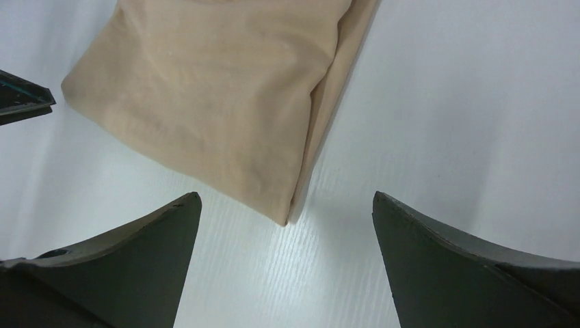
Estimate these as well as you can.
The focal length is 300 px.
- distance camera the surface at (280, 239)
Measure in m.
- 0.219 m
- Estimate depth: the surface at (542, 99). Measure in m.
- 0.165 m
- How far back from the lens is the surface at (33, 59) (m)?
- 0.389 m
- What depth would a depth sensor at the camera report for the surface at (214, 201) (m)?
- 0.246 m
